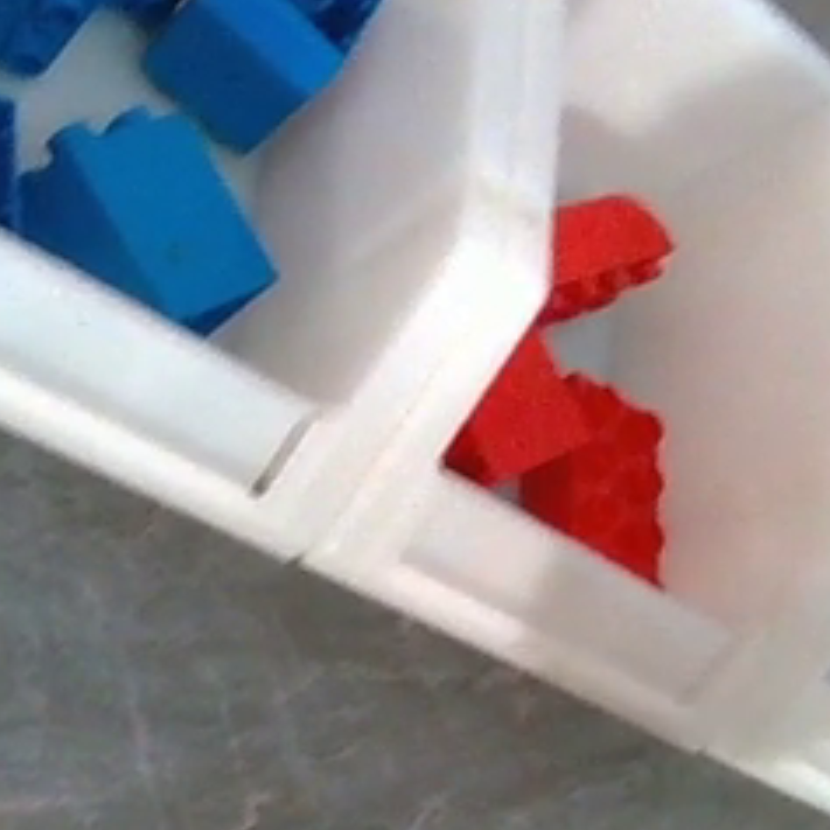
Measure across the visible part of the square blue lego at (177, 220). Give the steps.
Real size ≈ 4.8 cm
Endpoints: (54, 149), (275, 276)
Apparent size = √((275 − 54)² + (276 − 149)²) = 255 px
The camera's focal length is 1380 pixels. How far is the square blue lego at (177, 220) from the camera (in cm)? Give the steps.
Depth = focal length × real size ÷ apparent size = 1380 × 4.8 ÷ 255 = 26.0 cm
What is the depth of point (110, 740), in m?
0.260
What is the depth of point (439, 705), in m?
0.315
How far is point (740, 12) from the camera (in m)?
0.343
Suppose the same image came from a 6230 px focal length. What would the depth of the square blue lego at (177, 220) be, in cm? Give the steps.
Depth = focal length × real size ÷ apparent size = 6230 × 4.8 ÷ 255 = 117.3 cm
